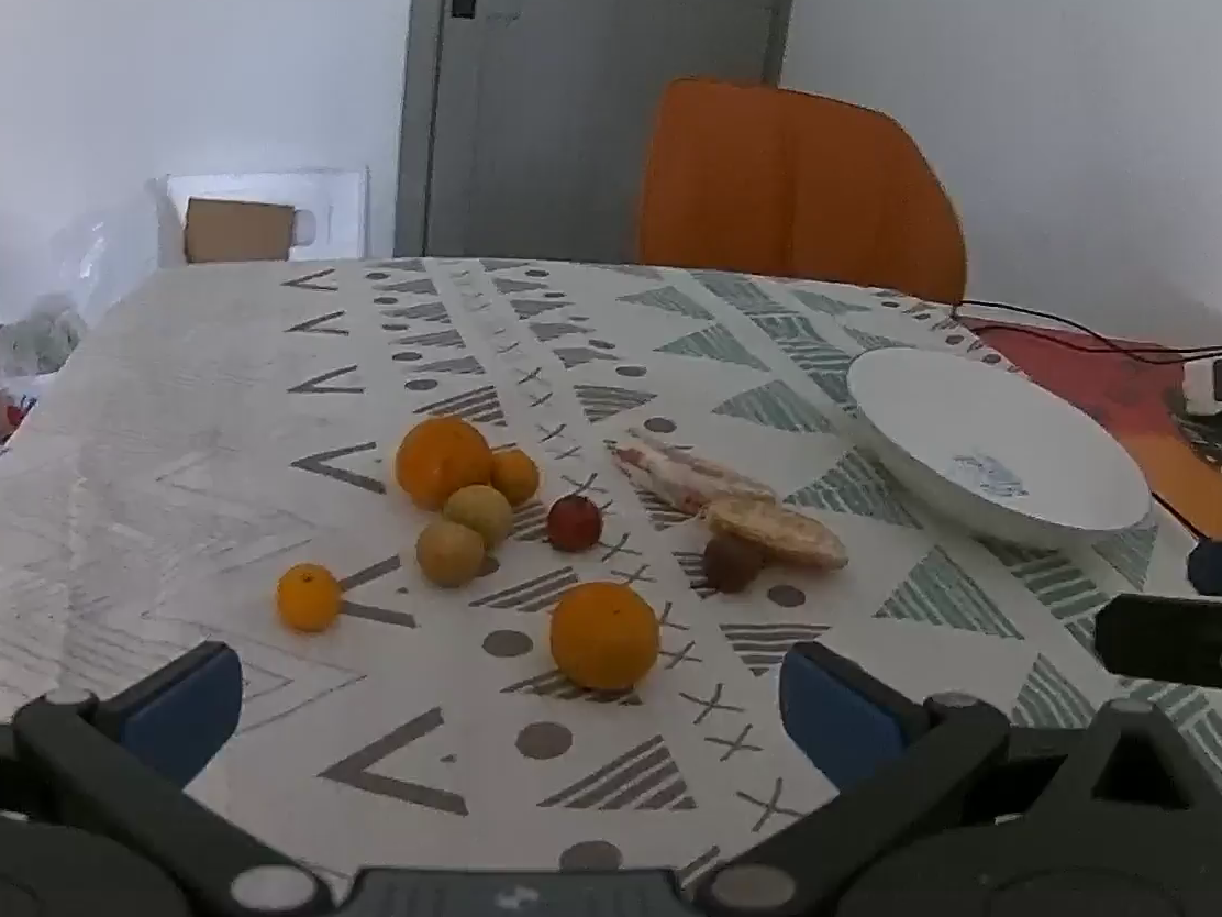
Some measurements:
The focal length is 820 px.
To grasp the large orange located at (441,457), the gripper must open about 4.3 centimeters.
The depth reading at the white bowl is 42.8 centimeters.
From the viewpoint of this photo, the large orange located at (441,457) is 35.1 centimeters away.
